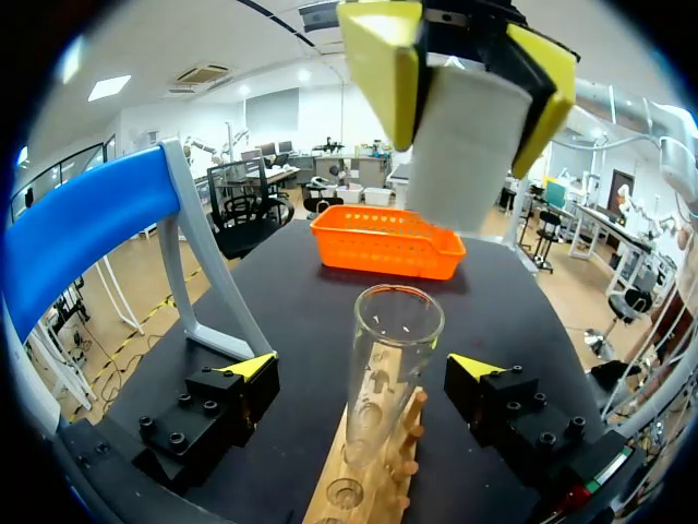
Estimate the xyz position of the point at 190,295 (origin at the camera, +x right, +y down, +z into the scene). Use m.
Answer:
(-1.405, 0.190, 1.546)

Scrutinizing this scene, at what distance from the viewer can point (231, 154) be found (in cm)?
234.6

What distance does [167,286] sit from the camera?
5.283ft

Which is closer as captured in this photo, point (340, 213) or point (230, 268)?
point (340, 213)

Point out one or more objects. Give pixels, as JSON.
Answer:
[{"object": "clear test tube", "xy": [395, 329]}, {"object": "white stopper", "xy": [468, 147]}]

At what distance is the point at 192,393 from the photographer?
6.1 centimetres

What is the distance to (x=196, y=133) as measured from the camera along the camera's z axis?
3386mm

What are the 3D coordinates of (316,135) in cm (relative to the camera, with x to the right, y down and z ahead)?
(-97.7, -314.3, 460.7)

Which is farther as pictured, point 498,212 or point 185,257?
point 498,212

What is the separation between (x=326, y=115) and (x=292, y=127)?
88.5 cm

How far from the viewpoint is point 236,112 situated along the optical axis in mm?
4320

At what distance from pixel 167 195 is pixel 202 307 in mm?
269

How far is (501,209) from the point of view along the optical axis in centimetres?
412.9

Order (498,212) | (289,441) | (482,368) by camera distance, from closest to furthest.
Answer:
(482,368) → (289,441) → (498,212)

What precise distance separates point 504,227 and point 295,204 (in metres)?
3.387

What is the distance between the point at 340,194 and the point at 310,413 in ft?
11.755

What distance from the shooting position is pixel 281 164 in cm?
352.6

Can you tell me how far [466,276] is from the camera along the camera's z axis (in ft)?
1.475
